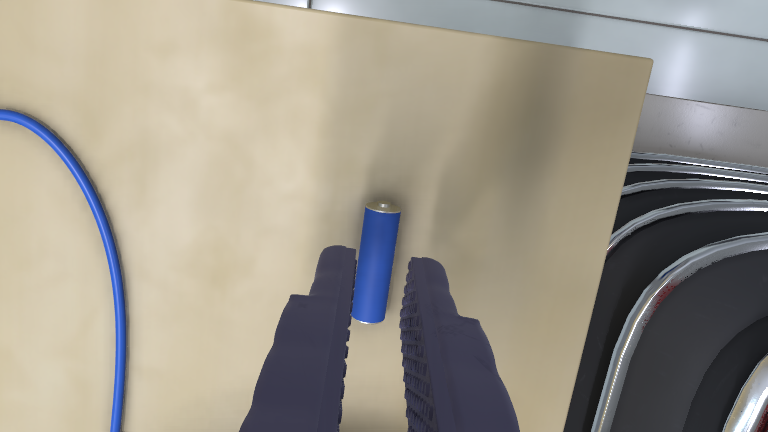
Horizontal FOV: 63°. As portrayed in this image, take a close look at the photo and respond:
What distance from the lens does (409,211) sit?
10.11 inches

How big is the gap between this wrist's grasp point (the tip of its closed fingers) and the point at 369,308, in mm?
48

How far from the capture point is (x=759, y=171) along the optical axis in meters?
0.75

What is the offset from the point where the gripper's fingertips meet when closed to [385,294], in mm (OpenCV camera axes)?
(2, 9, 47)

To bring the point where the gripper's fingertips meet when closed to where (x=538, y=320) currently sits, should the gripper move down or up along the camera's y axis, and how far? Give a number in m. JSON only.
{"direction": "down", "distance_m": 0.022}

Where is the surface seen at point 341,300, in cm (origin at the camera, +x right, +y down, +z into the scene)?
(-1.1, 2.2, 16.0)

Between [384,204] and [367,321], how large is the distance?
49 millimetres

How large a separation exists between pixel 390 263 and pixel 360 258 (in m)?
0.01

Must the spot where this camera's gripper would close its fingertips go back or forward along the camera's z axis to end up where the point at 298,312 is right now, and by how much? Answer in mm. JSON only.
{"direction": "back", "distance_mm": 59}

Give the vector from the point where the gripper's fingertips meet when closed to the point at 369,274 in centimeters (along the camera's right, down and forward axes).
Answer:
(-0.4, 0.0, 4.2)

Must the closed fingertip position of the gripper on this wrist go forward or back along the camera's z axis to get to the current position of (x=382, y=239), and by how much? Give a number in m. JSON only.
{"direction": "forward", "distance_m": 0.038}

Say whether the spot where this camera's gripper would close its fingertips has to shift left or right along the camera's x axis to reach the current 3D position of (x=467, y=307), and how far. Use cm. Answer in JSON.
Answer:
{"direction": "right", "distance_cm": 3.8}

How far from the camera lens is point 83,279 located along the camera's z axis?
0.866ft

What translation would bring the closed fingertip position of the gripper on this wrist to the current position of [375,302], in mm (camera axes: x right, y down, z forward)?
(-2, 12, 46)

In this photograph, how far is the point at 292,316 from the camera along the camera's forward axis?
14.5 cm

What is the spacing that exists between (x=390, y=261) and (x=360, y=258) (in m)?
0.01

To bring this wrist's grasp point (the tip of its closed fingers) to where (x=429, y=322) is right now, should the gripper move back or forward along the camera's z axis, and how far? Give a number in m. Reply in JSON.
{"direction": "back", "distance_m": 0.052}

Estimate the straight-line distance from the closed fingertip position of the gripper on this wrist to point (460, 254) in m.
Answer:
0.07

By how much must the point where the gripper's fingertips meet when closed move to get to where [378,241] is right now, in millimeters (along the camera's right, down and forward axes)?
(0, -13, 39)

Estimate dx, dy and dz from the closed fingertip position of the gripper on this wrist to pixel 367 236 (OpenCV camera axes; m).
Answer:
(-0.005, -0.015, 0.040)
